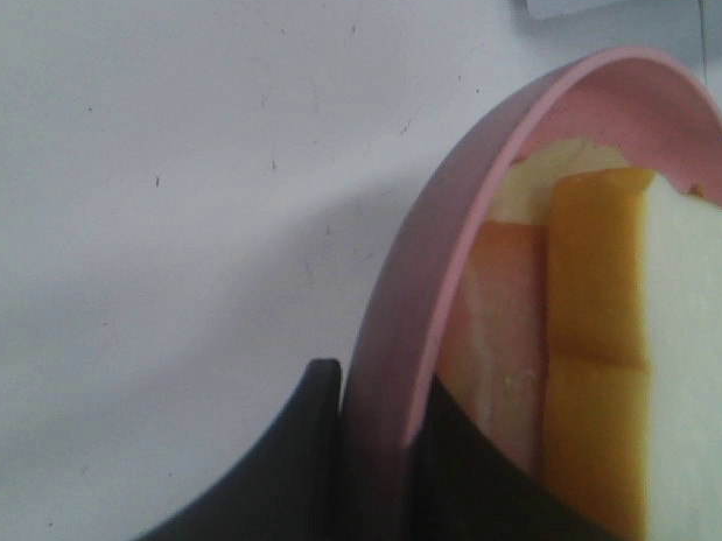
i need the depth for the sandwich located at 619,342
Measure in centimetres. 10.7 cm, roughly.
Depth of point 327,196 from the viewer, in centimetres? Maybe 29.2 cm.
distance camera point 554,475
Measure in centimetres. The camera is 11.5 cm from point 554,475.
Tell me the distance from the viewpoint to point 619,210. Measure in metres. About 0.107 m from the camera.
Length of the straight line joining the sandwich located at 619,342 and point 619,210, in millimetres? 24 mm or so.
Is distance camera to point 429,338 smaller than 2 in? no
